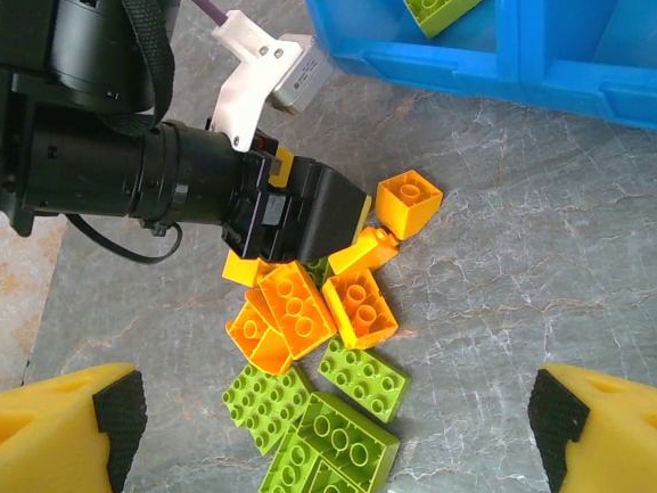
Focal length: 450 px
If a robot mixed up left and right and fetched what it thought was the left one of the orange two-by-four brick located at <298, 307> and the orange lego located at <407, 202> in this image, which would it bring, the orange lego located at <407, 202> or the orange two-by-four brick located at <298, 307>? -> The orange lego.
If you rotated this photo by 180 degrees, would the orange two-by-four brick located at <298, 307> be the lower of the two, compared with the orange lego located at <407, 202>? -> No.
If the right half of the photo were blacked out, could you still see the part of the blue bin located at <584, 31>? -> No.
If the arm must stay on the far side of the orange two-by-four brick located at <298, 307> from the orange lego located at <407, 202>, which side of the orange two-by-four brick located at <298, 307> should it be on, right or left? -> Left.
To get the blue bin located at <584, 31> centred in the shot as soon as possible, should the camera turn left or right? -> Right.
